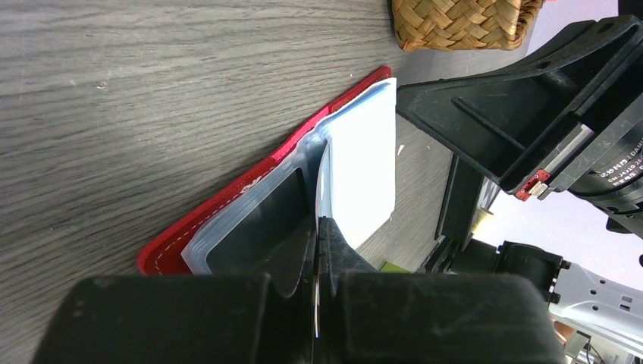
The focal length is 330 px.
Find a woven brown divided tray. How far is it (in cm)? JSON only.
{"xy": [438, 24], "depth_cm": 15.7}
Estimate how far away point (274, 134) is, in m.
0.133
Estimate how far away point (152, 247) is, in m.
0.102
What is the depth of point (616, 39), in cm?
16.2
